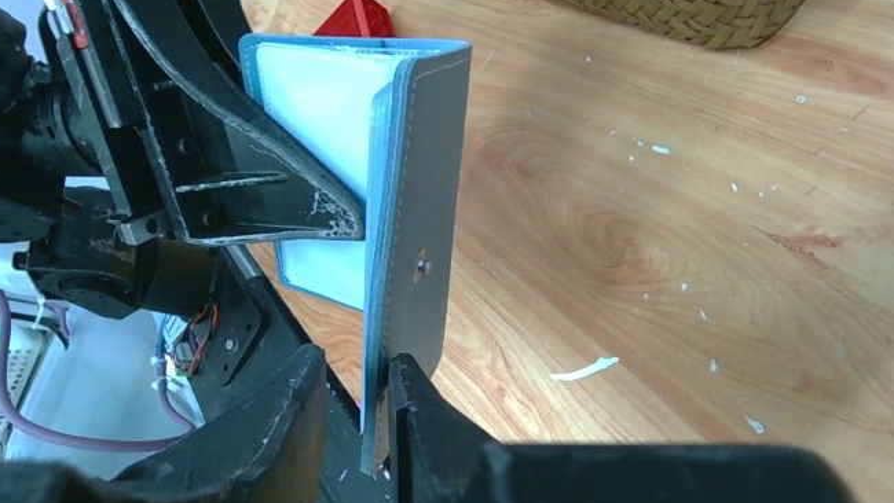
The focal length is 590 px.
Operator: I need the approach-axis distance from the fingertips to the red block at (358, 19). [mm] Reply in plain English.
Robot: The remaining forward travel before the fingers are even with the red block at (358, 19) is 315 millimeters.
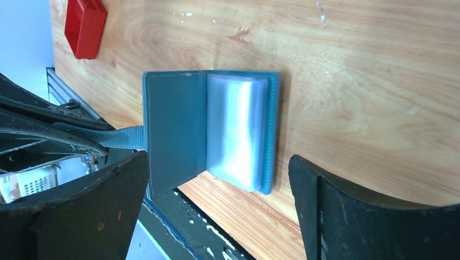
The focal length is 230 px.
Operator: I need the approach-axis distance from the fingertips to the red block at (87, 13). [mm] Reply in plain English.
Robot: The remaining forward travel before the fingers are even with the red block at (87, 13) is 271 millimeters.
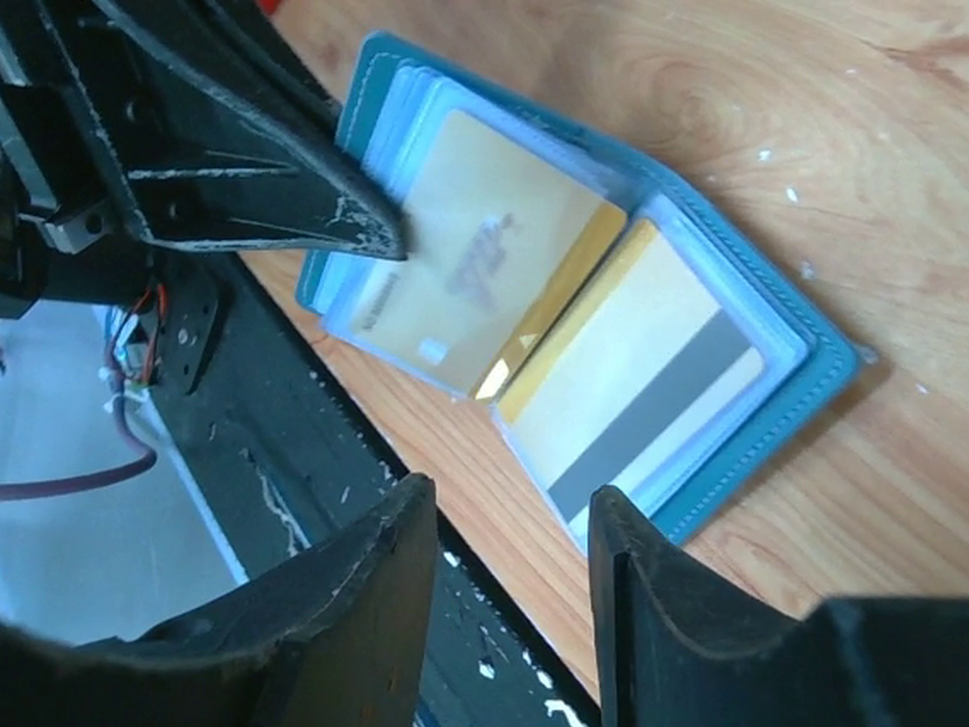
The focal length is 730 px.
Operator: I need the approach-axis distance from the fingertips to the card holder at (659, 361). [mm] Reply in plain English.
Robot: The remaining forward travel before the fingers are even with the card holder at (659, 361) is 56 millimeters.
